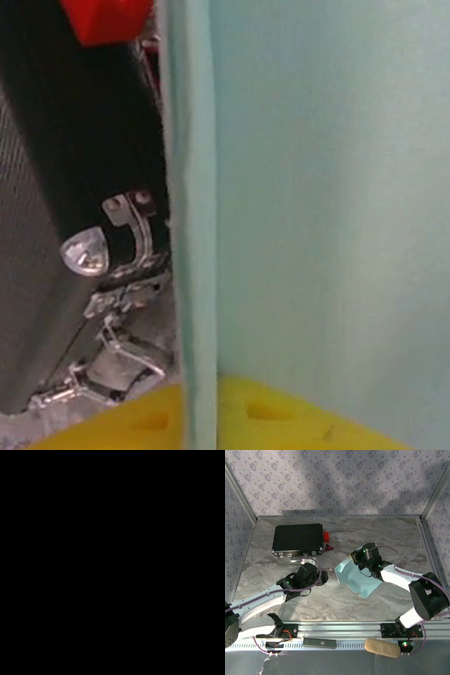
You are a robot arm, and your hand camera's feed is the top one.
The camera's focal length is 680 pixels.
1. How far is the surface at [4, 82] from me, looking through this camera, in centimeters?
29.9 cm or so.
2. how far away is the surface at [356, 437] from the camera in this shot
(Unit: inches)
Maybe 3.0 in.
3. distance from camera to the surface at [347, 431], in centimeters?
I'd say 7.8 cm.
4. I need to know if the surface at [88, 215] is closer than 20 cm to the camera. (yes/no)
no
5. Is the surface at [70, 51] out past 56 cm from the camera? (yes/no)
no
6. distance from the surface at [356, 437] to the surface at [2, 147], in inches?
Close to 11.0 in.
